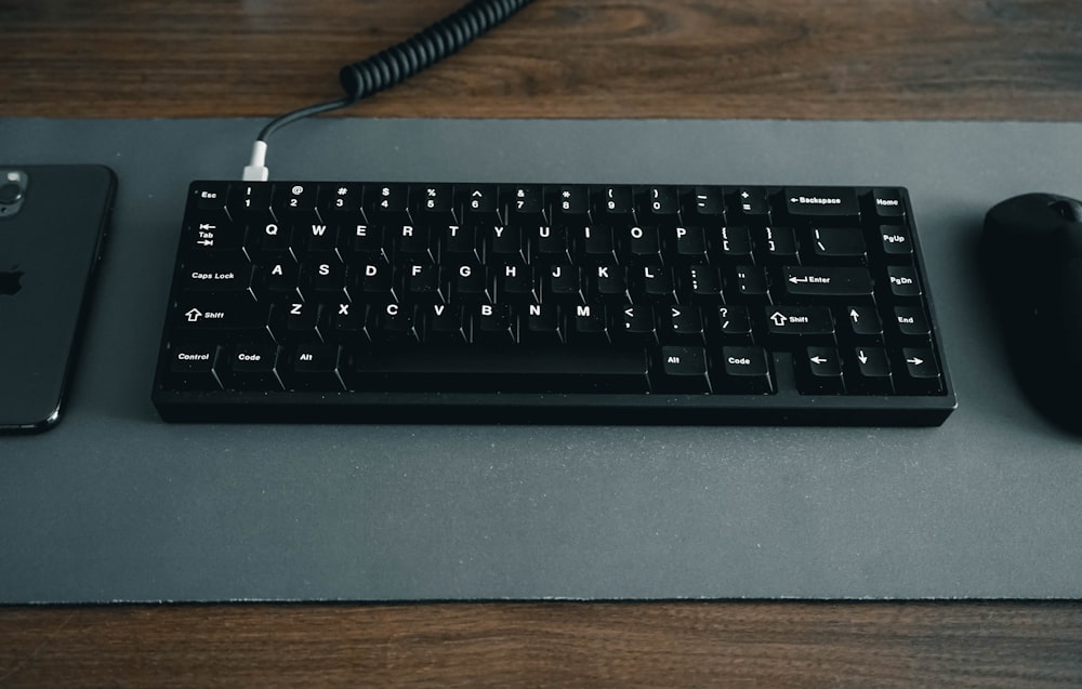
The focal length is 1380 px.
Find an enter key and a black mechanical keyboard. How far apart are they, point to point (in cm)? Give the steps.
Enter key: pixel (827, 281), depth: about 57.2 cm
Black mechanical keyboard: pixel (548, 306), depth: about 56.4 cm
Difference in the image plane: about 11.6 cm
Depth difference = 57.2 - 56.4 = 0.8 cm
Distance = sqrt(difference in the image plane^2 + depth difference^2) = sqrt(11.6^2 + 0.8^2) = 11.6 cm
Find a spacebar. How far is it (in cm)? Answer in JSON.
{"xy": [503, 371], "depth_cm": 55.1}
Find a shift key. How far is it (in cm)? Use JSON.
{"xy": [219, 313], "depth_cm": 55.6}
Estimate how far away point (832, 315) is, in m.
0.57
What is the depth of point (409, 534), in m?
0.54
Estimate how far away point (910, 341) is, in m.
0.56
